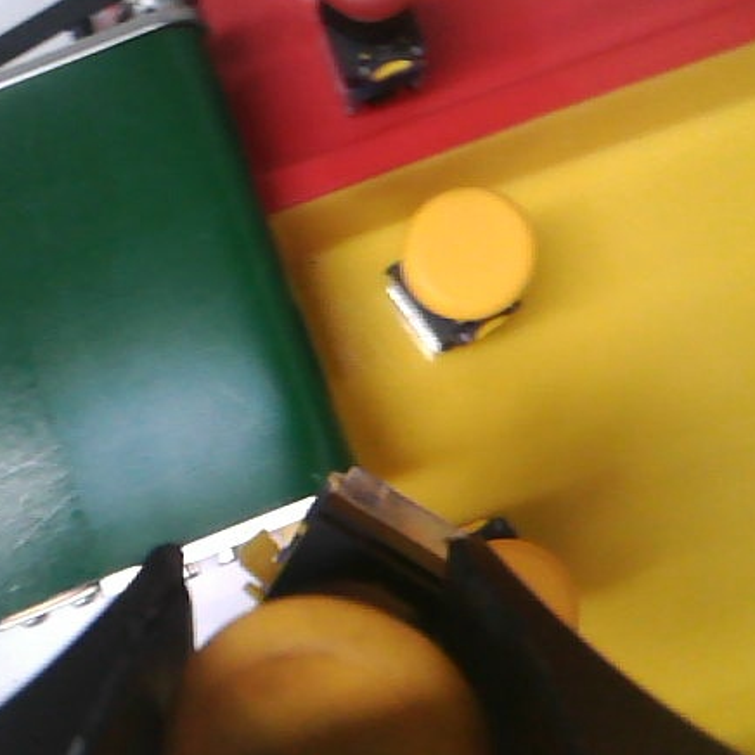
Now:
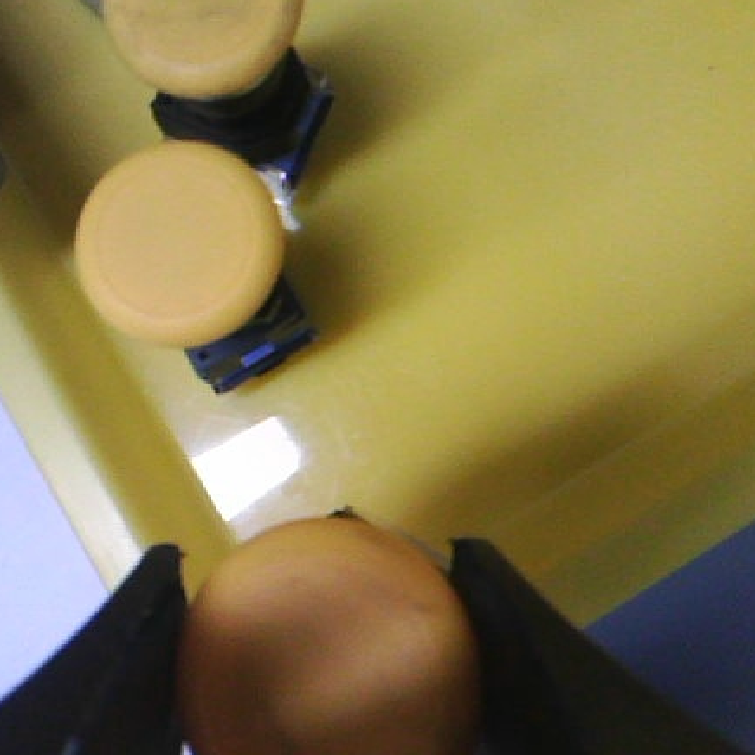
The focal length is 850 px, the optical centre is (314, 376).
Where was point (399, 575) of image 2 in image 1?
moved
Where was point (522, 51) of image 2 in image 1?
[729, 420]
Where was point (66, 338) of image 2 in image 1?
hidden
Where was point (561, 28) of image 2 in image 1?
out of view
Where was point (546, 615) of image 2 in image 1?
on the gripper
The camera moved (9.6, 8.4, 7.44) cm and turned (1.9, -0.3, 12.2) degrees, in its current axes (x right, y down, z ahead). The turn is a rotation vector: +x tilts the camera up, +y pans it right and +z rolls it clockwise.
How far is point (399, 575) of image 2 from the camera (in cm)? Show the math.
Same point in image 1: it moved, so can't triangulate
Depth ≈ 9.8 cm
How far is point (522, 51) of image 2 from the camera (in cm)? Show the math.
Same point in image 1: (729, 420)
Lens distortion: small
With the camera's turn undone = (729, 420) rotated by (-1.9, 0.3, -12.2) degrees = (738, 359)
Parallax in y = 359 − 51 = 308 px
Pixels from centre = 359 − 376 = -17 px
Depth = (focal length × move down − pixels from centre × move ahead) / parallax = (850 × 8.4 − (-17) × 7.44) / 308 = (7140 − (-126.48)) / 308 = 7266.48 / 308 = 23.6 cm
